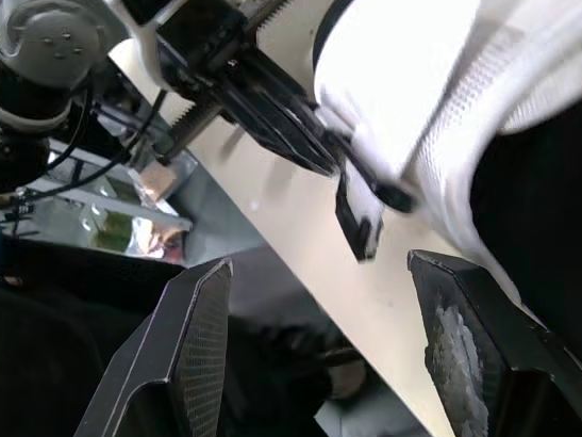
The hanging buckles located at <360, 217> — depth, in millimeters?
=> 123 millimeters
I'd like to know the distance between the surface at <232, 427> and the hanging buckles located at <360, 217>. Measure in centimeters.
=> 26.8 centimeters
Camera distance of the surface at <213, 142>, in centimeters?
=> 28.2 centimeters
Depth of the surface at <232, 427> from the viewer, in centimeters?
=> 32.2 centimeters
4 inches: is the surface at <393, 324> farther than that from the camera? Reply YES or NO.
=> YES
